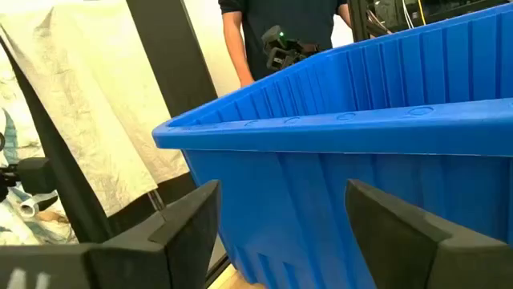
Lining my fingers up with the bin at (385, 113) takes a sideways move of 5.1cm to the right.
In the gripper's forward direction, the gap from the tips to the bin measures 3.0cm.
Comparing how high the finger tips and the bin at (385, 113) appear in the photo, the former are lower.
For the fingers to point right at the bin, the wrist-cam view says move up.
